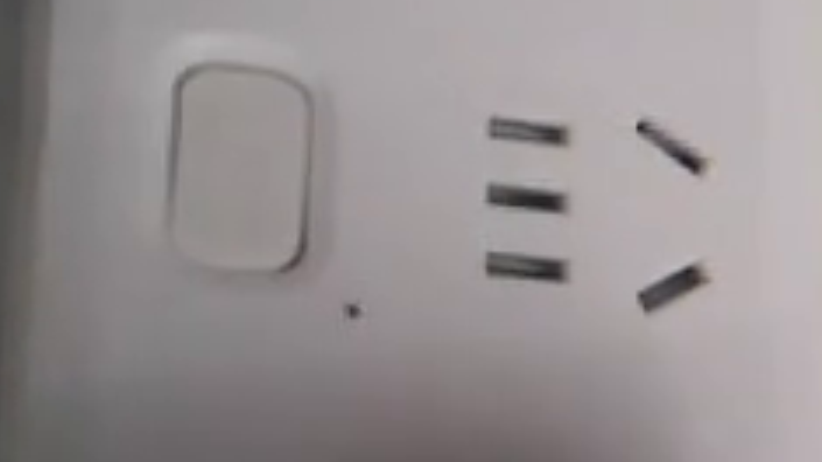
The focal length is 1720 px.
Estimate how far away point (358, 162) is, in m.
0.143
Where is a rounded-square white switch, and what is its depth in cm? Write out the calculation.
Pixel: (243, 117)
Endpoints: (241, 68), (241, 271)
Size in pixels = 271 - 68 = 203 px
True size ~ 1.7 cm
Distance from the camera = focal length * true size / size in pixels = 1720 * 1.7 / 203 = 14.4 cm
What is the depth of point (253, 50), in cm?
14.2
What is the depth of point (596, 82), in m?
0.153
